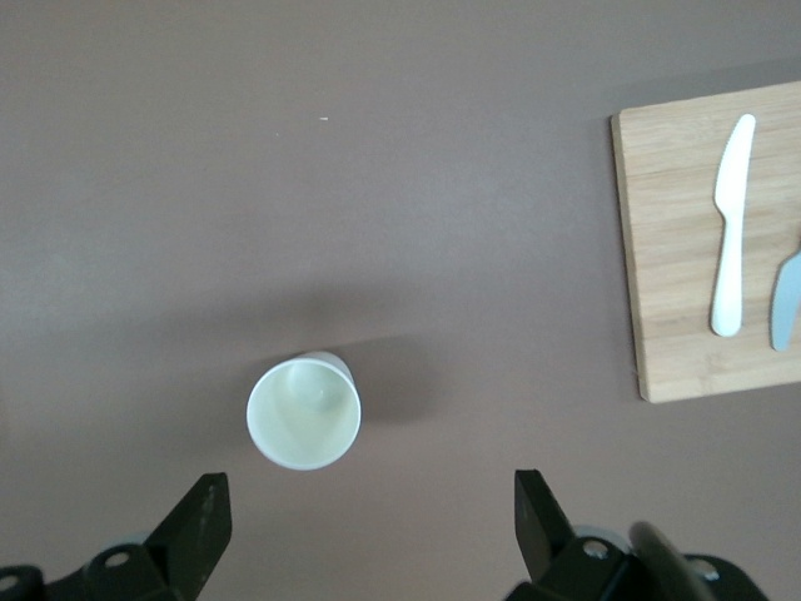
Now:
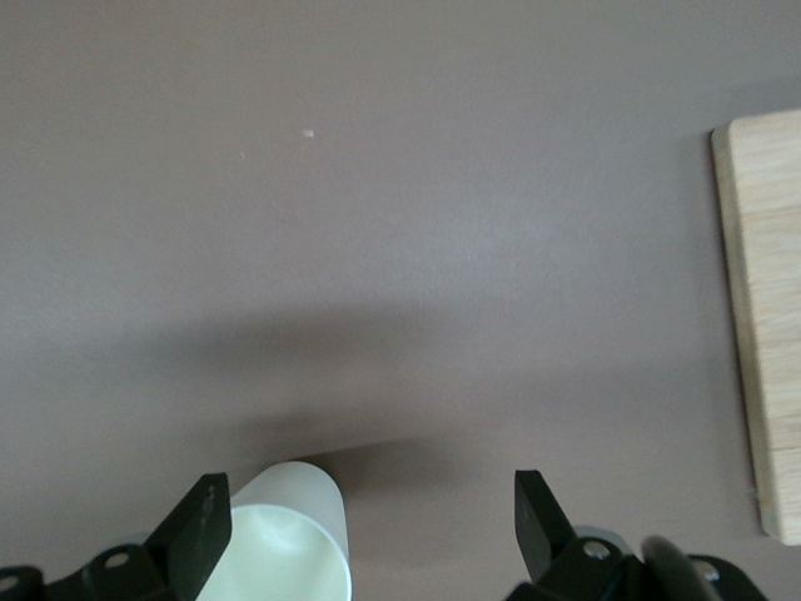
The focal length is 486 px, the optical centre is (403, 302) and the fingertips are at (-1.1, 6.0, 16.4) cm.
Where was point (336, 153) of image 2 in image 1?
[343, 133]
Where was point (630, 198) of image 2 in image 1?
[553, 164]
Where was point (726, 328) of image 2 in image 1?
[619, 258]
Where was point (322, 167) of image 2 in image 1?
[334, 143]
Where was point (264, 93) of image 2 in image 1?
[292, 88]
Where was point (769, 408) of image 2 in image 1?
[642, 310]
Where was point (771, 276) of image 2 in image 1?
[646, 219]
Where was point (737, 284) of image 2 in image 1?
[625, 225]
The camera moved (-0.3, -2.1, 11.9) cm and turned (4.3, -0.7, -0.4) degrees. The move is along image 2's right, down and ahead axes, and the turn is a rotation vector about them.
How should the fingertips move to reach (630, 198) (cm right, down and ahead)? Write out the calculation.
In image 1: (553, 164)
Lens distortion: small
Corrected for the turn = (553, 164) rotated by (-4.3, 0.7, 0.4) degrees = (558, 203)
Disparity in x = 558 − 630 = -72 px
Pixels from centre = 558 − 403 = 155 px
Depth = (focal length × move right − pixels from centre × move ahead) ÷ disparity = (486 × (-0.3) − 155 × 11.9) ÷ (-72) = (-145.8 − 1844.5) ÷ (-72) = -1990.3 ÷ (-72) = 27.6 cm
Right of the camera = (x − centre x) × depth ÷ focal length = (630 − 403) × 27.6 ÷ 486 = 12.9 cm
Down from the camera = (y − centre y) × depth ÷ focal length = (198 − 302) × 27.6 ÷ 486 = -5.9 cm
Offset = (right, down, depth) − fingertips = (12.9, -5.9, 27.6) − (-1.1, 6.0, 16.4) = (14.0, -11.9, 11.2) cm
Between the fingers? no
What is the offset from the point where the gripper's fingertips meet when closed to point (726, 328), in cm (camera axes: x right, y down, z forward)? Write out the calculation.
In image 1: (619, 258)
Lens distortion: small
Corrected for the turn = (619, 258) rotated by (-4.3, 0.7, 0.4) degrees = (625, 296)
Disparity in x = 625 − 726 = -101 px
Pixels from centre = 625 − 403 = 222 px
Depth = (focal length × move right − pixels from centre × move ahead) ÷ disparity = (486 × (-0.3) − 222 × 11.9) ÷ (-101) = (-145.8 − 2641.8) ÷ (-101) = -2787.6 ÷ (-101) = 27.6 cm
Right of the camera ≈ 18.6 cm
Down from the camera ≈ 1.5 cm
Offset = (right, down, depth) − fingertips = (18.6, 1.5, 27.6) − (-1.1, 6.0, 16.4) = (19.7, -4.5, 11.2) cm
Between the fingers? no
